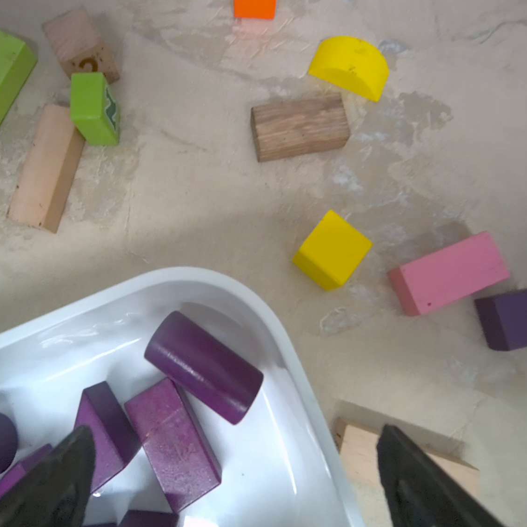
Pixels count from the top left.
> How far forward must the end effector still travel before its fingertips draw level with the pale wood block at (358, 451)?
5.1cm
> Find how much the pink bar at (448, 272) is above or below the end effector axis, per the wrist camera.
up 0.3cm
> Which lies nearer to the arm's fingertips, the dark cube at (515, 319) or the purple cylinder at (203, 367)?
the purple cylinder
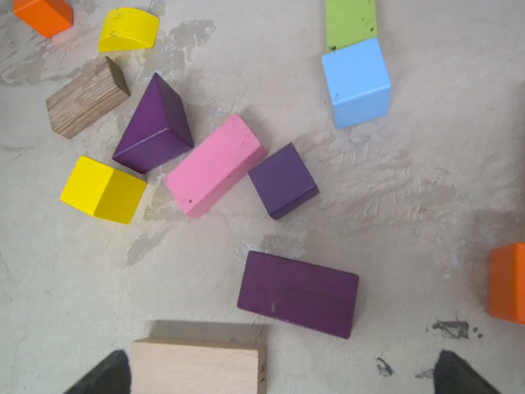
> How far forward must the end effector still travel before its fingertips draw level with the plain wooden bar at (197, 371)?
4.5cm
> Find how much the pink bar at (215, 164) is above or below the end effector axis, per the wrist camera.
up 2.0cm
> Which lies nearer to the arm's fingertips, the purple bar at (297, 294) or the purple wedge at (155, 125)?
the purple bar
